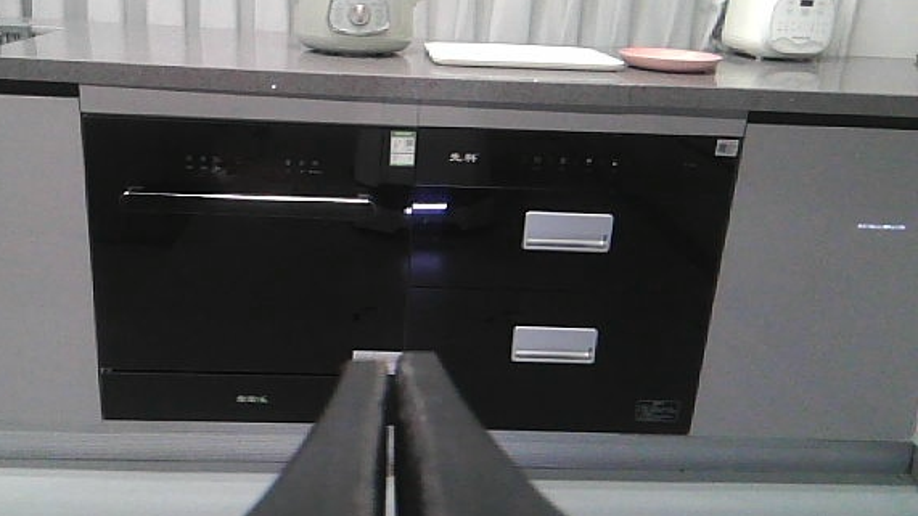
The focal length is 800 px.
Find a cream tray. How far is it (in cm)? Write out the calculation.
Pixel: (524, 53)
Endpoints: (426, 54), (622, 60)
Size in pixels = √((622 − 426)² + (60 − 54)²) = 196 px
Real size ≈ 40.0 cm
Distance from the camera = focal length × real size ÷ size in pixels = 800 × 40.0 ÷ 196 = 163.3 cm
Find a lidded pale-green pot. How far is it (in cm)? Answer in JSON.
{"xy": [357, 15], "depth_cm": 152.8}
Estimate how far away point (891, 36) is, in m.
2.018
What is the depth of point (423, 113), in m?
1.414
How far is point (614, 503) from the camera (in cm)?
159.2
